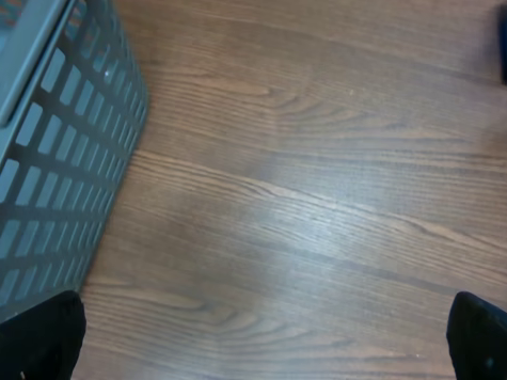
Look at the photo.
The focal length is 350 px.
Side of the grey plastic lattice basket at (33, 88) with respect to the end effector: left or right? Reply in plain English.
From the hand's current position, the grey plastic lattice basket is to the left.
What is the distance between the camera and the grey plastic lattice basket (centimetres)? Reply in plain English.
The z-distance from the camera to the grey plastic lattice basket is 19 cm.
How much higher or lower than the tool line is the grey plastic lattice basket, as seen by the wrist camera (centimetres)? Reply in plain English.
The up/down move of the end effector in its own frame that lines it up with the grey plastic lattice basket is 4 cm up.
